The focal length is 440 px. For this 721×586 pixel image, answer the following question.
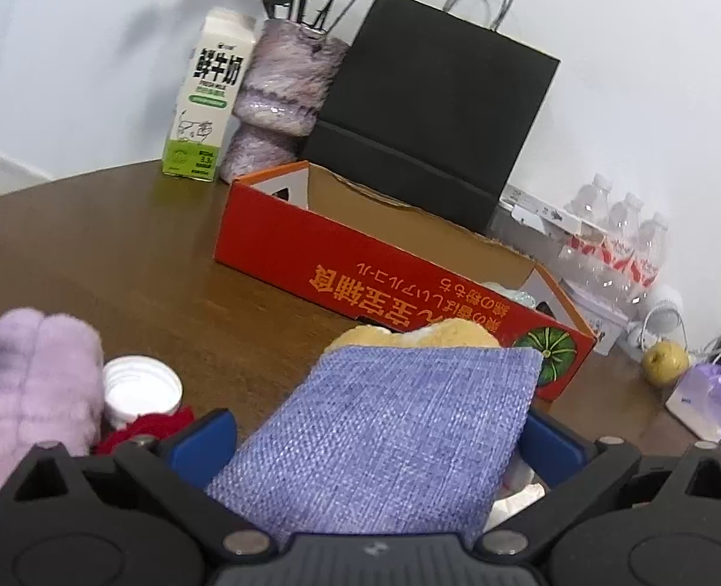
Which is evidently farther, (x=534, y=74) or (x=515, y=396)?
(x=534, y=74)

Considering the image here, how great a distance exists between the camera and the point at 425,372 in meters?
0.146

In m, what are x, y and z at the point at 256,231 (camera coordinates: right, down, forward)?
(-0.081, -0.048, 0.333)

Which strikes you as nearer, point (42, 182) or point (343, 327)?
point (343, 327)

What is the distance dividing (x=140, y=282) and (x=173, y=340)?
69mm

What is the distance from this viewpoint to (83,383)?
0.127m

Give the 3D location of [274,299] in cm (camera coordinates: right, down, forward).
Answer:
(-6.6, 0.5, 33.3)

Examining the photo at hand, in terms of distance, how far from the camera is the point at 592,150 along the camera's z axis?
0.575 metres

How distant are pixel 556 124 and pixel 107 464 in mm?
671

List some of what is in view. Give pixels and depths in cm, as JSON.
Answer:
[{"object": "purple woven pouch", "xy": [389, 426], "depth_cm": 12.7}, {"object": "red cardboard box", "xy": [376, 273], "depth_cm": 33.1}]

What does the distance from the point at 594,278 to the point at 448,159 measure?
291 mm

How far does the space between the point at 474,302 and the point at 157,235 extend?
0.273 m

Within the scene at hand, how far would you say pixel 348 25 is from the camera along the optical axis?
0.575 metres

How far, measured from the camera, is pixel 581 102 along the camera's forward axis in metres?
0.555

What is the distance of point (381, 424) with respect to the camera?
128 mm

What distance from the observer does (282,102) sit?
515 millimetres

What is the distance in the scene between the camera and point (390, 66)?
49.2cm
